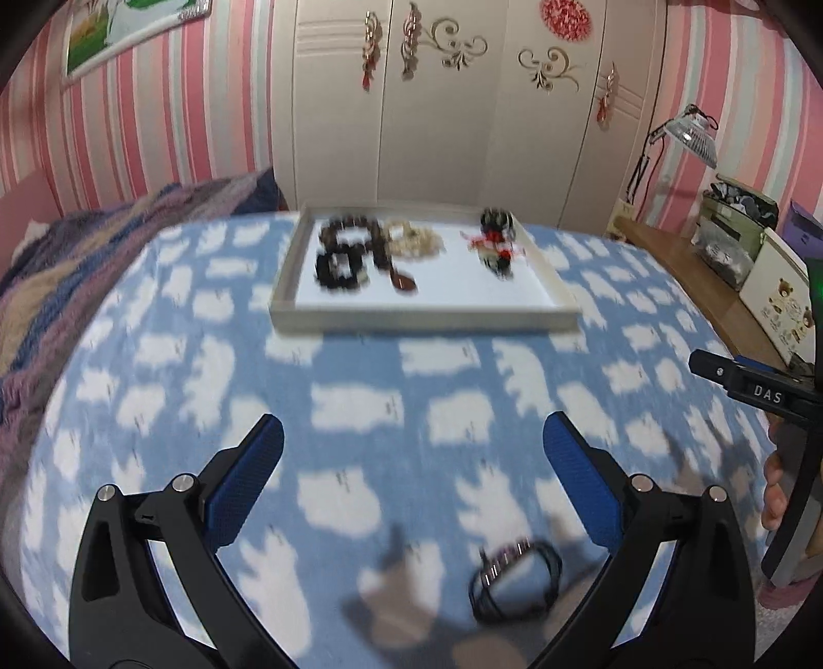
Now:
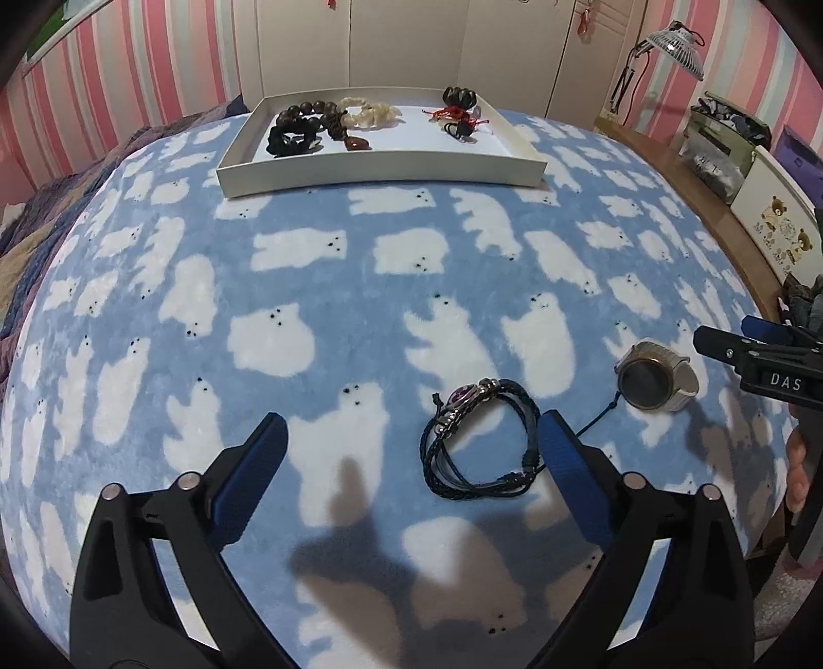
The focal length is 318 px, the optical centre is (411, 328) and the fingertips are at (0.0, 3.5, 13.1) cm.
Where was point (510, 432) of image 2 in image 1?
[537, 574]
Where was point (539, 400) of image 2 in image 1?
[561, 548]
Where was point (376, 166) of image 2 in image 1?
[426, 321]
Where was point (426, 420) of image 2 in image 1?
[474, 570]
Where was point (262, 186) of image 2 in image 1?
[312, 325]
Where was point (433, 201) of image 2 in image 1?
[478, 359]
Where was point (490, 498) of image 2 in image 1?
[520, 621]
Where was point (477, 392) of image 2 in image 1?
[516, 552]
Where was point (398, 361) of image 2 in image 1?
[452, 525]
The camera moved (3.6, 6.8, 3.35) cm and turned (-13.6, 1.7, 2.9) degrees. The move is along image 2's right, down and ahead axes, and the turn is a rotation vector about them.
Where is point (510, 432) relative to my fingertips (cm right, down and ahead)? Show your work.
In image 1: (537, 574)
Lens distortion: too large to triangulate
Estimated depth ≈ 16.6 cm
Right of the camera ≈ 5.5 cm
Down from the camera ≈ 5.8 cm
Offset = (right, down, depth) - fingertips = (5.5, 5.8, 16.6) - (0.0, 3.5, 13.1) = (5.5, 2.3, 3.5) cm
Between the fingers? no
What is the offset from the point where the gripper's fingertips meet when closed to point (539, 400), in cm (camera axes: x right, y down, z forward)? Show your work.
In image 1: (561, 548)
Lens distortion: too large to triangulate
Estimated depth ≈ 17.8 cm
Right of the camera ≈ 7.7 cm
Down from the camera ≈ 4.4 cm
Offset = (right, down, depth) - fingertips = (7.7, 4.4, 17.8) - (0.0, 3.5, 13.1) = (7.7, 0.9, 4.7) cm
Between the fingers? no
